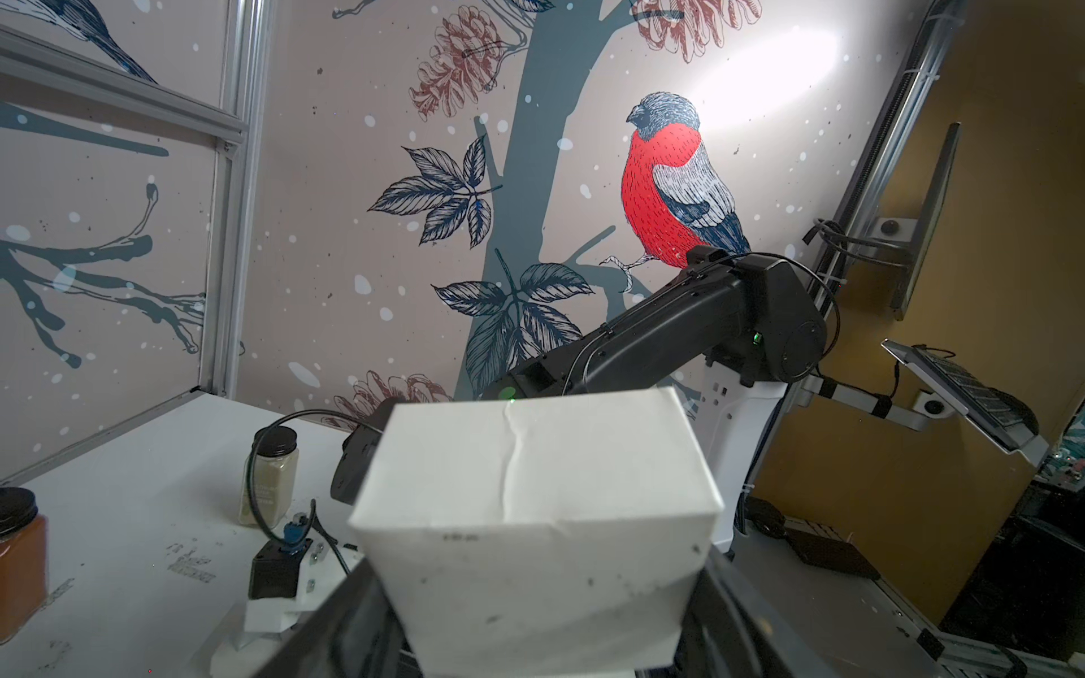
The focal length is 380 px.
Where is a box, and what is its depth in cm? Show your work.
Pixel: (533, 518)
Edge pixels: (361, 547), (714, 524)
Size in the image = sqrt((714 - 361)^2 + (547 - 524)^2) = 354 px
Actual size ≈ 6.4 cm
Depth = focal length * actual size / size in the image = 380 * 6.4 / 354 = 6.9 cm
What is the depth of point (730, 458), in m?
0.365
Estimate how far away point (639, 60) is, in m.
0.597
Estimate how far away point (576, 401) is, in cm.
8.8
